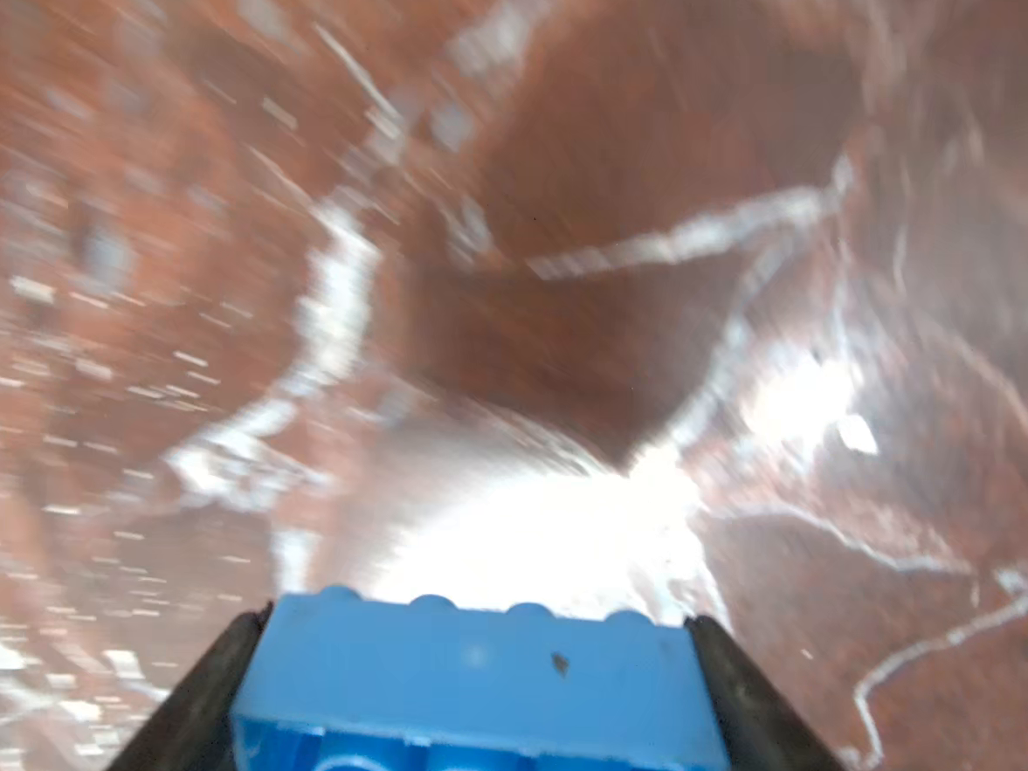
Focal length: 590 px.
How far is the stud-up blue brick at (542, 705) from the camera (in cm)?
7.4
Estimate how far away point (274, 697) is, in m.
0.074
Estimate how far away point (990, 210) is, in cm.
10.7
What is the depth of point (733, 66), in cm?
11.0
